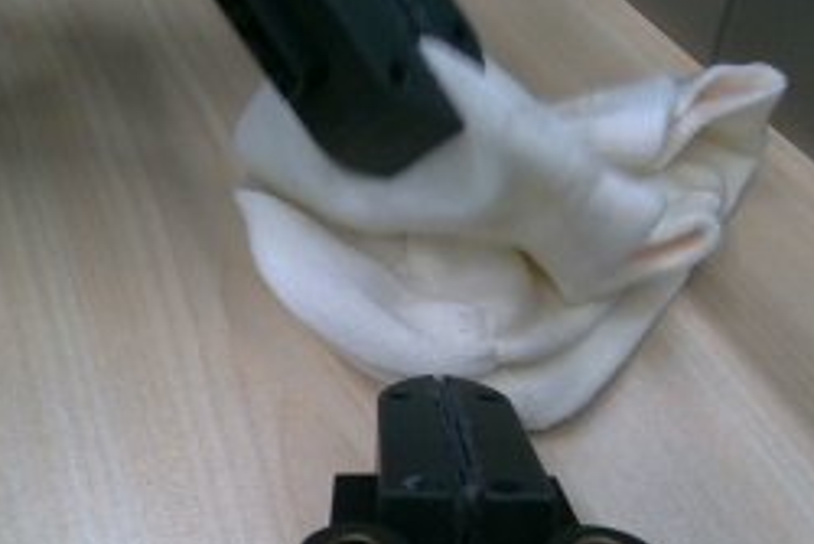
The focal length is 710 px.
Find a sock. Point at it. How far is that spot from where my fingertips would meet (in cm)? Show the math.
Where the fingertips would meet: at (423, 422), depth ≈ 11.2 cm
Sock: at (493, 268), depth ≈ 12.8 cm
Ahead = object depth - fingertip depth = 12.8 - 11.2 = 1.6 cm
Right of the fingertips ≈ 1.4 cm
Down from the fingertips ≈ -2.7 cm
Total distance = √(ahead² + right² + down²) = √(1.6² + 1.4² + (-2.7)²) = 3.4 cm
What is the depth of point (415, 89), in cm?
9.7
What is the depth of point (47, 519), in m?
0.135
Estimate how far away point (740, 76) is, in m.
0.136
